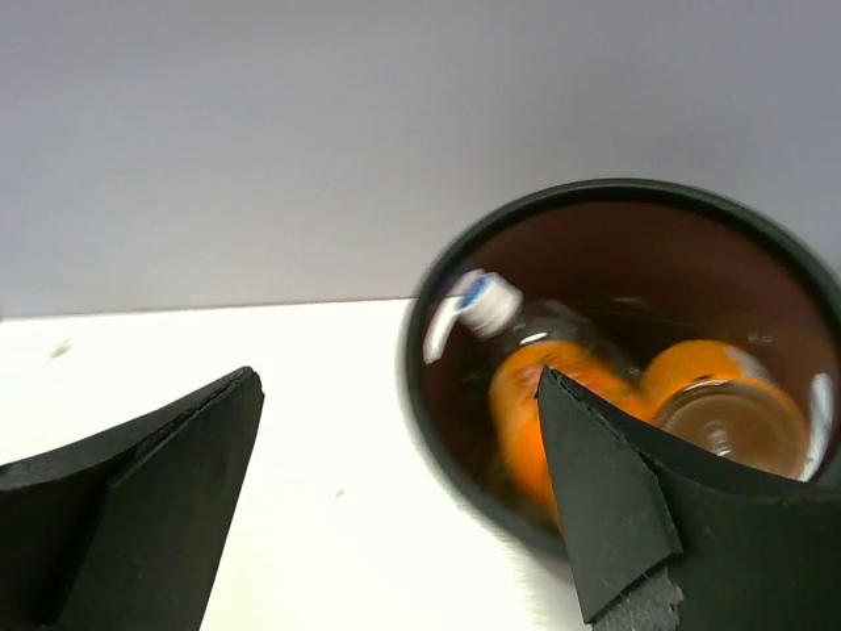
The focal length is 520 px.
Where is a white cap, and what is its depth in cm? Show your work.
Position in the image: (489, 303)
Edge pixels: (469, 327), (507, 282)
Size in pixels = √((507 − 469)² + (327 − 282)²) = 59 px
Real size ≈ 3.4 cm
Depth = focal length × real size ÷ size in pixels = 520 × 3.4 ÷ 59 = 30.0 cm
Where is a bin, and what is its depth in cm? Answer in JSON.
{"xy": [736, 212], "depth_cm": 24.9}
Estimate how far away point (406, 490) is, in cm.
46.6
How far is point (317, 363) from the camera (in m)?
0.567
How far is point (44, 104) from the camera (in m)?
0.414
